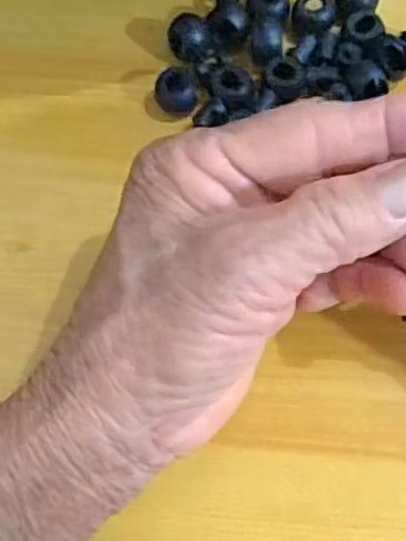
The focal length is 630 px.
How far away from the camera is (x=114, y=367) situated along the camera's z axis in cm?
15.7

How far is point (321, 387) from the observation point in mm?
220

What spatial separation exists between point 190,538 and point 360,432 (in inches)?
2.72

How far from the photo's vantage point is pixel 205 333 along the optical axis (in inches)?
5.99

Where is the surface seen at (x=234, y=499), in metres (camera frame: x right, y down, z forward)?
(0.011, 0.079, 0.211)

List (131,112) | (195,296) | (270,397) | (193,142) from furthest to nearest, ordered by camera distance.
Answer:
1. (131,112)
2. (270,397)
3. (193,142)
4. (195,296)

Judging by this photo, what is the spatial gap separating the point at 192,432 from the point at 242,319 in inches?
1.74

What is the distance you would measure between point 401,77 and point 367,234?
4.57 inches

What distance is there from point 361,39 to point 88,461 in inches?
7.59

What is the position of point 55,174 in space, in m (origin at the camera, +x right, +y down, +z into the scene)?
(-0.058, -0.037, 0.267)

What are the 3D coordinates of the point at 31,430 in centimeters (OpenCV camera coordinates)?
(-4.3, 4.1, 16.3)

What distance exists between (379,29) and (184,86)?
0.081 m

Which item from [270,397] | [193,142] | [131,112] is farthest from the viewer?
[131,112]

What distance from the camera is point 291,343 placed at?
8.90 inches

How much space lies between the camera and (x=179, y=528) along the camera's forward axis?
0.209 metres

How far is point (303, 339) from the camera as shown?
22.6 centimetres

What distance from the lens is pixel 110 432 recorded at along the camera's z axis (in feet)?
0.526

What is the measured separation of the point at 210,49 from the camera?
261mm

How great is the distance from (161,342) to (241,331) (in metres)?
0.020

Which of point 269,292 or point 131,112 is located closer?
point 269,292

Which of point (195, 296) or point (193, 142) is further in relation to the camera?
point (193, 142)

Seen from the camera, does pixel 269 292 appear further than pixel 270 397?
No

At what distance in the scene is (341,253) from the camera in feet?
0.524
